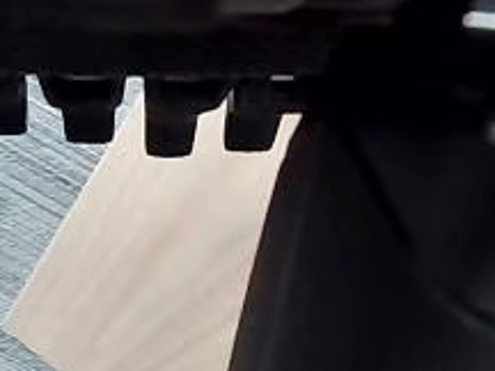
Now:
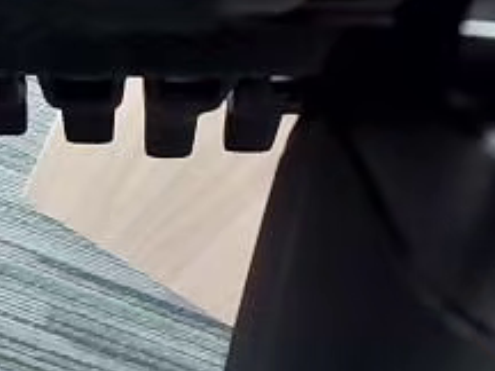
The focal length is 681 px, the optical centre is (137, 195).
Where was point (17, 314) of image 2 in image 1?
out of view
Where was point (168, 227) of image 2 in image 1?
out of view
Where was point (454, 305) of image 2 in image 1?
on the gripper
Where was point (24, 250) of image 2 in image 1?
out of view
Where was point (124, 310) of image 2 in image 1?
out of view
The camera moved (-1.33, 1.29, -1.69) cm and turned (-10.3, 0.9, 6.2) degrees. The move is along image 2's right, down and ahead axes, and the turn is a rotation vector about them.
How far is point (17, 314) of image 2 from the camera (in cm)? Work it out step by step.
In image 1: out of view, so can't triangulate
Depth: about 53.8 cm
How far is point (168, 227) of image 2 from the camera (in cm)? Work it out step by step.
In image 1: out of view, so can't triangulate
Depth: about 48.4 cm
